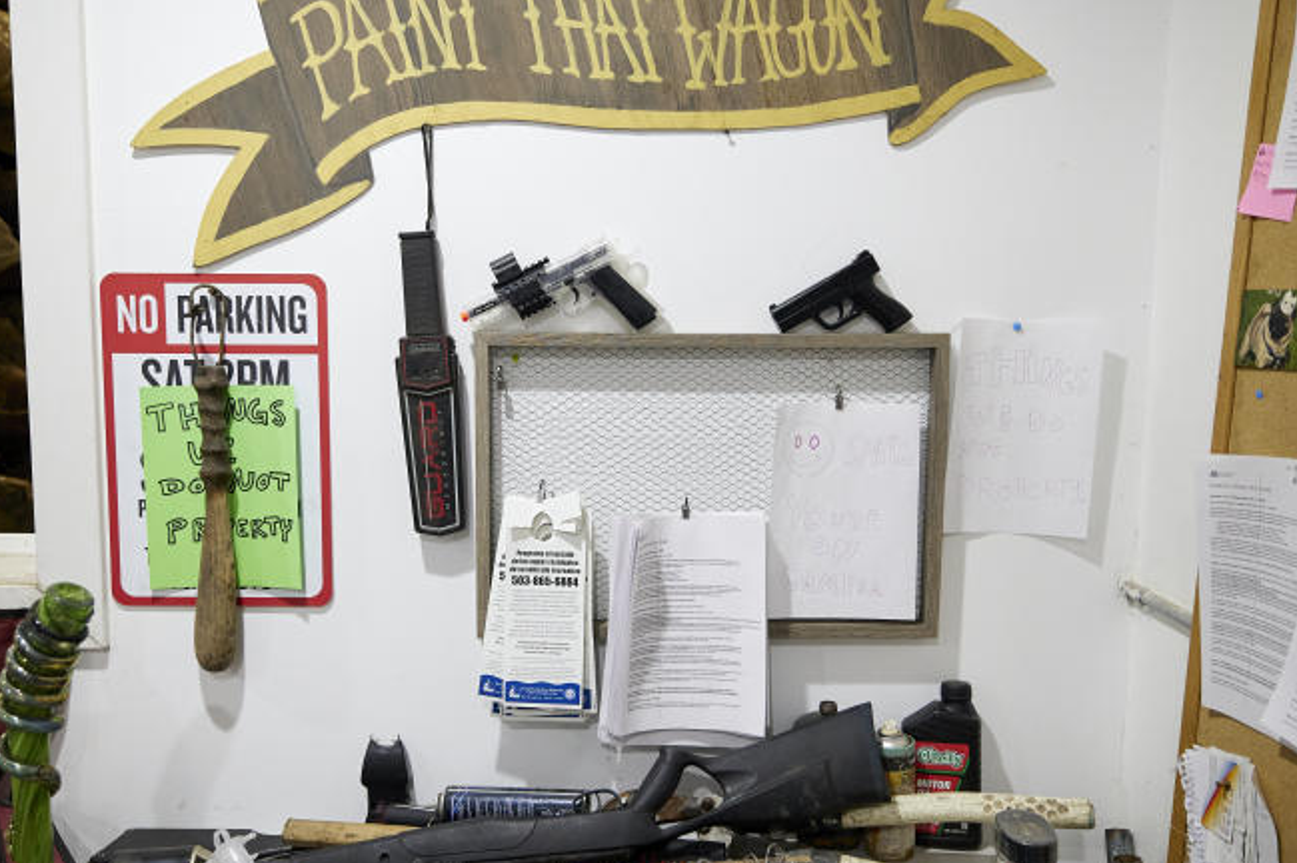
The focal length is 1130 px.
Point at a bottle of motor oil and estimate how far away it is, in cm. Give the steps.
Pixel: (948, 760)
Edge pixels: (946, 682), (950, 848)
Size in pixels = √((950 - 946)² + (848 - 682)²) = 166 px
Actual size ≈ 22.5 cm
Distance from the camera = focal length · actual size / size in pixels = 1130 · 22.5 / 166 = 153.2 cm
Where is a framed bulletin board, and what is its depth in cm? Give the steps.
Pixel: (694, 430)
Edge pixels: (478, 422), (946, 442)
Size in pixels = √((946 - 478)² + (442 - 422)²) = 468 px
Actual size ≈ 62.7 cm
Distance from the camera = focal length · actual size / size in pixels = 1130 · 62.7 / 468 = 151.4 cm
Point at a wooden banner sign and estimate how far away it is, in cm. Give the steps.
Pixel: (580, 46)
Edge pixels: (132, 142), (988, 22)
Size in pixels = √((988 - 132)² + (142 - 22)²) = 864 px
Actual size ≈ 111.7 cm
Distance from the camera = focal length · actual size / size in pixels = 1130 · 111.7 / 864 = 146.1 cm
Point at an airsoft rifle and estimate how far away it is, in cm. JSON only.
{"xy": [556, 842], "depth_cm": 139.1}
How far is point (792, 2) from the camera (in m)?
1.464
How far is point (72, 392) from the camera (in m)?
1.507
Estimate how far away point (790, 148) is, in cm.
149.3
